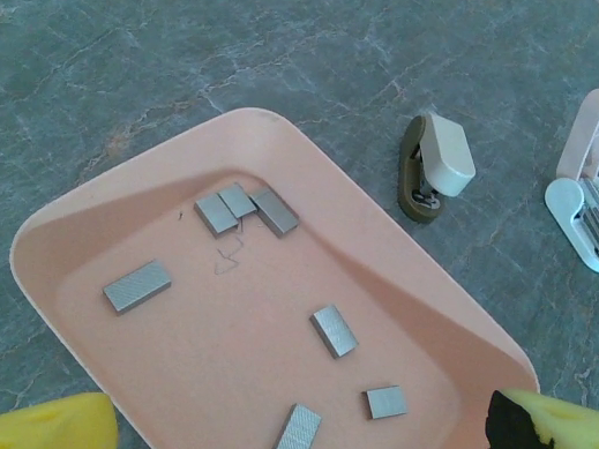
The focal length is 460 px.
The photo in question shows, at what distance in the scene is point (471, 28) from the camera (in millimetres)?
405

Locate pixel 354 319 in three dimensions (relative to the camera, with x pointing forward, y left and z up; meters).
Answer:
(0.219, -0.027, -0.046)

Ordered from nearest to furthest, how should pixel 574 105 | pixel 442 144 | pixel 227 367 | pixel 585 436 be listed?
pixel 585 436 < pixel 227 367 < pixel 442 144 < pixel 574 105

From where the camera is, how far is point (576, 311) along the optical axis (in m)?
0.273

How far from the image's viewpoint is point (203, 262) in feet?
0.687

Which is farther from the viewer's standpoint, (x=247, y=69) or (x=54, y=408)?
(x=247, y=69)

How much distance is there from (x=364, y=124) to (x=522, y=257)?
0.130 metres

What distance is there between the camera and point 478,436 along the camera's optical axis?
0.192m

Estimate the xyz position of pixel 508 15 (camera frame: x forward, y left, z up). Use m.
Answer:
(0.439, -0.198, 0.198)

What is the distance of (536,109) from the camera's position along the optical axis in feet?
1.219

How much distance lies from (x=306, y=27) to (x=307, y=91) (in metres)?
0.065

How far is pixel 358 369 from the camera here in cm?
20.6

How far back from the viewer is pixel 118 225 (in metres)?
0.193

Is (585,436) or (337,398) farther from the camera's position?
(337,398)

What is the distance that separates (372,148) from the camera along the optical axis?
28.7 cm

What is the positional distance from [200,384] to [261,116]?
121 millimetres

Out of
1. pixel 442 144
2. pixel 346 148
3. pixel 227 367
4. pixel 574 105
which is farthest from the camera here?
pixel 574 105

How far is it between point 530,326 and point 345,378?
4.84 inches

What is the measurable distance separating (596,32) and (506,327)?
0.398 metres

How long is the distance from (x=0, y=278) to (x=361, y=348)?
15.8cm

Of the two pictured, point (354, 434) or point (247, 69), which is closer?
point (354, 434)

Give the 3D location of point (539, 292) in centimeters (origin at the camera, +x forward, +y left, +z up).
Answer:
(27.0, -14.4, -4.1)

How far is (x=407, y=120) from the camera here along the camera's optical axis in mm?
312
